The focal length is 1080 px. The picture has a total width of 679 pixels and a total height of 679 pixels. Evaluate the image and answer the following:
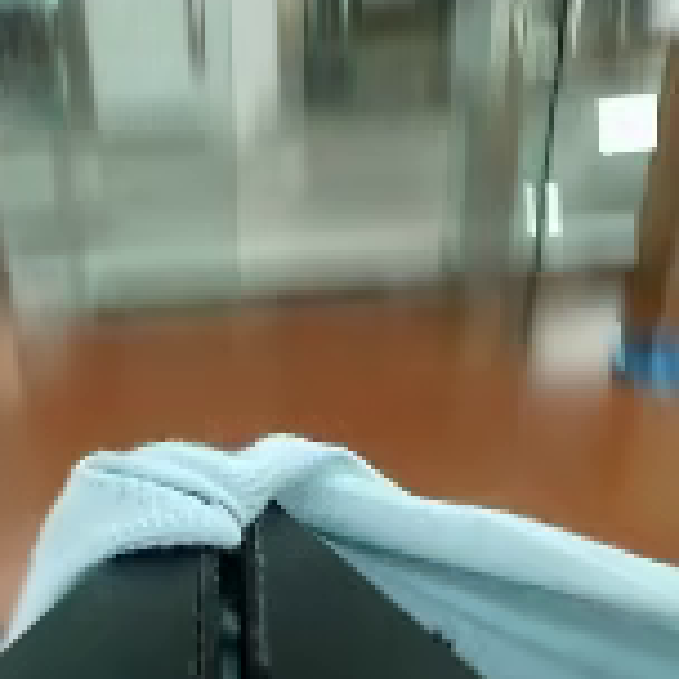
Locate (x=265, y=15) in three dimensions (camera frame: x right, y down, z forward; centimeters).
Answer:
(-8.0, -35.2, 117.0)

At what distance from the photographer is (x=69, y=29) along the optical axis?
3.711 feet

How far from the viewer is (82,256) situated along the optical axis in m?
1.246

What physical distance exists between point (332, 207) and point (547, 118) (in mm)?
265

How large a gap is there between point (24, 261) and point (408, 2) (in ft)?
1.720

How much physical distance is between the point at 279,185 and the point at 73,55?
27.7cm

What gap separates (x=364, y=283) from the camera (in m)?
1.318

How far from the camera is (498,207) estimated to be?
1.306 metres

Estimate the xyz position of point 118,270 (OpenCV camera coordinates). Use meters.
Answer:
(-0.262, -0.083, 1.263)

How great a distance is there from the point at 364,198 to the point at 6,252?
427 mm

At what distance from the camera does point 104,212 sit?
4.045 feet

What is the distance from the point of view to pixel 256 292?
4.287 feet

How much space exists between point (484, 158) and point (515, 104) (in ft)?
0.231

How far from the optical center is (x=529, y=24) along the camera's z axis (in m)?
1.201

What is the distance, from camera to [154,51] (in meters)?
1.162

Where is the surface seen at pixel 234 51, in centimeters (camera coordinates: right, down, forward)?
(-11.5, -31.7, 118.2)

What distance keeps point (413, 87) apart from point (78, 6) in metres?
0.384

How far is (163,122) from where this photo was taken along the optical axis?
120.3cm
